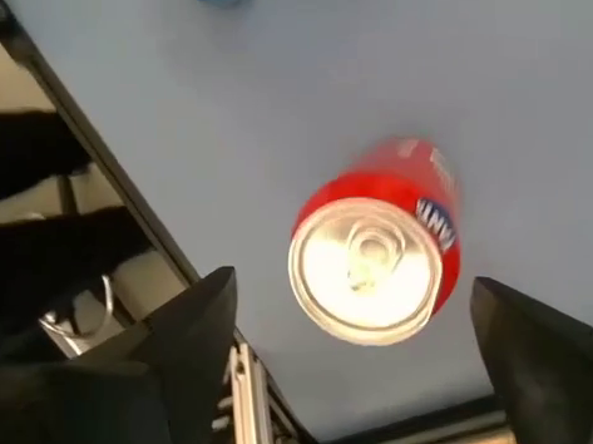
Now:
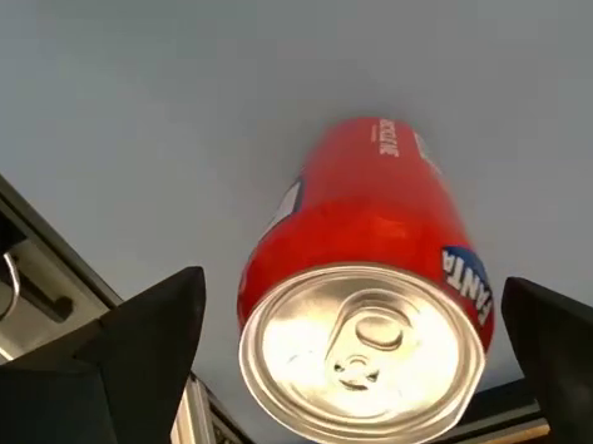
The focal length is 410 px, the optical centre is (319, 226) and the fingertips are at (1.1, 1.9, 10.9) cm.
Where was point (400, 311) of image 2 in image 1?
[388, 236]
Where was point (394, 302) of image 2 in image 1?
[384, 229]
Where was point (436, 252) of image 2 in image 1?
[414, 200]
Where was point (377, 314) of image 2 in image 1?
[374, 238]
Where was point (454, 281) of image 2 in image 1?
[423, 216]
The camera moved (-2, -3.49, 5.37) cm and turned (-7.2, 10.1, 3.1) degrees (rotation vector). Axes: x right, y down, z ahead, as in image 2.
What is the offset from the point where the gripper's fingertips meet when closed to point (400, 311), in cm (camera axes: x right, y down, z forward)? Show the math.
Match in image 1: (388, 236)
Lens distortion: small
With the camera's turn undone = (388, 236) rotated by (7.2, -10.1, -3.1) degrees = (314, 183)
Disparity in y = 183 - 311 = -128 px
Pixels from centre = 183 - 226 = -43 px
Depth = (focal length * move down - pixels from centre * move ahead) / disparity = (410 * (-3.49) - (-43) * 5.37) / (-128) = (-1430.9 - (-230.91)) / (-128) = -1199.99 / (-128) = 9.4 cm
Right of the camera = (x - centre x) * depth / focal length = (400 - 319) * 9.4 / 410 = 1.9 cm
Down from the camera = (y - centre y) * depth / focal length = (311 - 226) * 9.4 / 410 = 1.9 cm
From the fingertips = (right, down, depth) - fingertips = (1.9, 1.9, 9.4) - (1.1, 1.9, 10.9) = (0.8, 0.0, -1.5) cm
Would the fingertips close on that exact spot? yes
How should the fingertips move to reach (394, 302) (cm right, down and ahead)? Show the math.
Match in image 1: (384, 229)
Lens distortion: small
With the camera's turn undone = (384, 229) rotated by (7.2, -10.1, -3.1) degrees = (310, 176)
Disparity in y = 176 - 302 = -126 px
Pixels from centre = 176 - 226 = -50 px
Depth = (focal length * move down - pixels from centre * move ahead) / disparity = (410 * (-3.49) - (-50) * 5.37) / (-126) = (-1430.9 - (-268.5)) / (-126) = -1162.4 / (-126) = 9.2 cm
Right of the camera = (x - centre x) * depth / focal length = (394 - 319) * 9.2 / 410 = 1.7 cm
Down from the camera = (y - centre y) * depth / focal length = (302 - 226) * 9.2 / 410 = 1.7 cm
From the fingertips = (right, down, depth) - fingertips = (1.7, 1.7, 9.2) - (1.1, 1.9, 10.9) = (0.6, -0.2, -1.7) cm
Would the fingertips close on that exact spot? yes
